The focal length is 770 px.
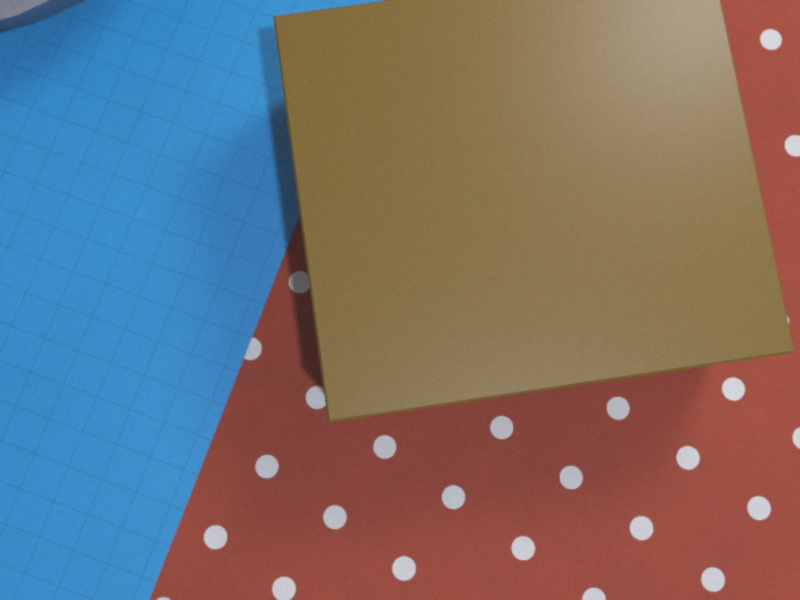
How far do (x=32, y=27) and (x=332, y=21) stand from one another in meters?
0.16

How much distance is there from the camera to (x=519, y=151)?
0.860 ft

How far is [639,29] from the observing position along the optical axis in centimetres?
26.8

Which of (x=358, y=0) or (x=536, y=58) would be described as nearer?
(x=536, y=58)

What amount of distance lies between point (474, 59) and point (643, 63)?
0.06 meters

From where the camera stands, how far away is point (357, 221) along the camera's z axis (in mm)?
259

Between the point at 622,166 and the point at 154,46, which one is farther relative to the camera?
the point at 154,46

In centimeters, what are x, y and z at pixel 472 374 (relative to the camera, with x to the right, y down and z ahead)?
(2.4, 2.5, 25.3)

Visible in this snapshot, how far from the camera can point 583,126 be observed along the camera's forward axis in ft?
0.86

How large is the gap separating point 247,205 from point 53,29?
11.8cm

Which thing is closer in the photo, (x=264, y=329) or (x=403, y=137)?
(x=403, y=137)

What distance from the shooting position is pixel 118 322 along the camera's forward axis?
32.3 centimetres

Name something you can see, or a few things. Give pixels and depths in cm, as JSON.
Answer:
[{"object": "box", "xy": [523, 197], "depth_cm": 26.0}]

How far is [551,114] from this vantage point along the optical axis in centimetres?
26.4

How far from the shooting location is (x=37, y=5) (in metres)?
0.29

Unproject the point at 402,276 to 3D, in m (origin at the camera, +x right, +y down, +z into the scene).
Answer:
(0.001, -0.008, 0.257)

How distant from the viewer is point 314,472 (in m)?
0.32

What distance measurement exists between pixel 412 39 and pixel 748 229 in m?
0.13
